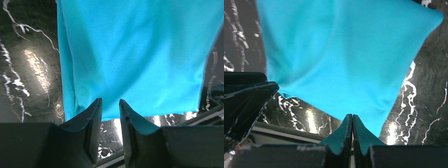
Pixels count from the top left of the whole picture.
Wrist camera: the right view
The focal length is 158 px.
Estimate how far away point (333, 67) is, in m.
0.214
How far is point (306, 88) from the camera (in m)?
0.242
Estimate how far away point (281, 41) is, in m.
0.220
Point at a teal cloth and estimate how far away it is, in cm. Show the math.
Location: (344, 56)
Edge pixels: (257, 9), (406, 73)
Size in pixels = sqrt((406 - 257)^2 + (73 - 9)^2) = 162 px
Actual size: about 22.2 cm
Depth = focal length * actual size / size in pixels = 158 * 22.2 / 162 = 21.7 cm
